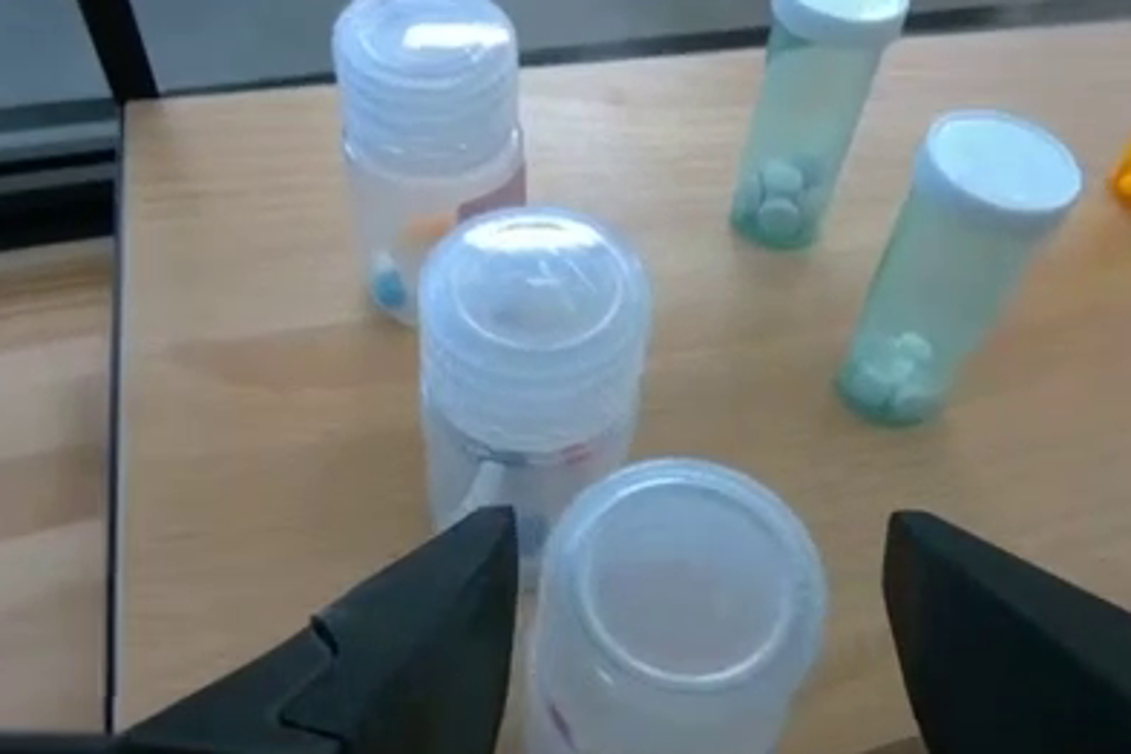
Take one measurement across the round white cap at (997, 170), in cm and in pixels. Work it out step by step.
Physical size ~ 2.6 cm
Endpoints: (927, 135), (1068, 206)
Size in pixels = sqrt((1068 - 927)**2 + (206 - 135)**2) = 158 px
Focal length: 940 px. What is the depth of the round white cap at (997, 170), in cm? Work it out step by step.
Depth = focal length * physical size / size in pixels = 940 * 2.6 / 158 = 15.5 cm
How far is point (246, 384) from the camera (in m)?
0.184
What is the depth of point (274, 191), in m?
0.219
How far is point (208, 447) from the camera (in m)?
0.174
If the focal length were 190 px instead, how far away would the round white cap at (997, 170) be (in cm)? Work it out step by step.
Depth = focal length * physical size / size in pixels = 190 * 2.6 / 158 = 3.1 cm
